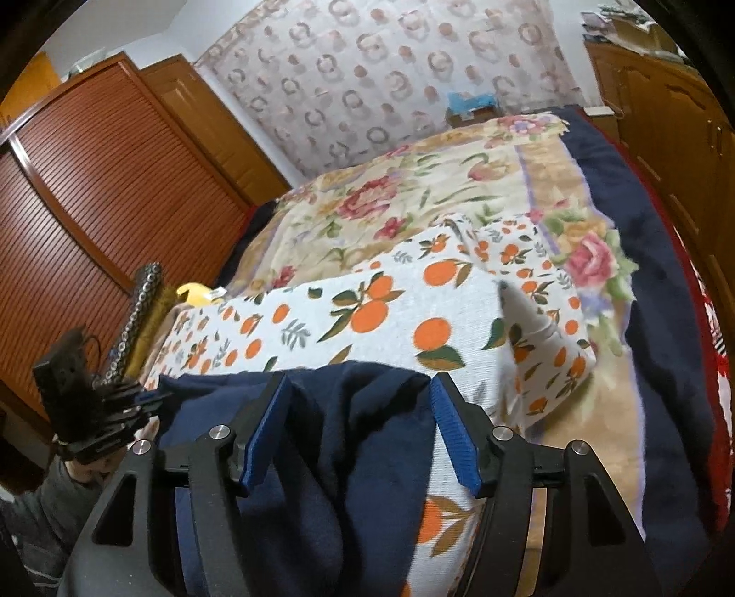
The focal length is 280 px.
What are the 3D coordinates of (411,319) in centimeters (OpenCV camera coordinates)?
(2.9, 0.8, 15.8)

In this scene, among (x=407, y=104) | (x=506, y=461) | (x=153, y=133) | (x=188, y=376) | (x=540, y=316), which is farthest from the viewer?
(x=407, y=104)

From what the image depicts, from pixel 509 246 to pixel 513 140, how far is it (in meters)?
0.55

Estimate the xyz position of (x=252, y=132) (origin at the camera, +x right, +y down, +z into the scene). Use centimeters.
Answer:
(-86.0, -137.7, 183.6)

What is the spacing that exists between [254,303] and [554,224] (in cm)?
54.5

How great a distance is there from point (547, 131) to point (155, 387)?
1.21 metres

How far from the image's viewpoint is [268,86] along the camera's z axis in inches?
59.43

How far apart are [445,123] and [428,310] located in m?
1.83

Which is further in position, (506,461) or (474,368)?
(474,368)

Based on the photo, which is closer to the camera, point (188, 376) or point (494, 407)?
point (494, 407)

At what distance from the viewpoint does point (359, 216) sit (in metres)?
0.90

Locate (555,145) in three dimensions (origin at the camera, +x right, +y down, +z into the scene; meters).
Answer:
(0.582, -0.475, 0.594)

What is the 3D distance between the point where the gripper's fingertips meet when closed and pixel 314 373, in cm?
3.1

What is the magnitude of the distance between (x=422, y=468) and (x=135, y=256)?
1188mm

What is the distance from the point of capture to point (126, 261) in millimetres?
798

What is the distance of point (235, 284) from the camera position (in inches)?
39.27

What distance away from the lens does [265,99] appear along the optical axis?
5.263 ft

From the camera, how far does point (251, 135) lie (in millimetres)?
1855

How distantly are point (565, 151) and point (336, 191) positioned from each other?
92.5 cm

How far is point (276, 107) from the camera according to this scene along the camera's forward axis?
65.07 inches

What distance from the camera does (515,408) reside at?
0.12 m

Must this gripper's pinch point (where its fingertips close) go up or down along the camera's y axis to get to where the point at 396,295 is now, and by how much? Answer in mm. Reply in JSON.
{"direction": "up", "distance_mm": 42}

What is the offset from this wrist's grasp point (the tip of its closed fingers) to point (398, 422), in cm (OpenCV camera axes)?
(1.6, 1.7, -1.0)

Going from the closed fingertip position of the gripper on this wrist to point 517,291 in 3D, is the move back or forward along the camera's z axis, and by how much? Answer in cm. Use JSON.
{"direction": "forward", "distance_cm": 3.2}

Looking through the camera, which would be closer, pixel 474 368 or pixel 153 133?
pixel 474 368

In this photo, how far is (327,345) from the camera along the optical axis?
183mm

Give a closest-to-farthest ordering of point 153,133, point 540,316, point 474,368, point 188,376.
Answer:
point 474,368 → point 540,316 → point 188,376 → point 153,133
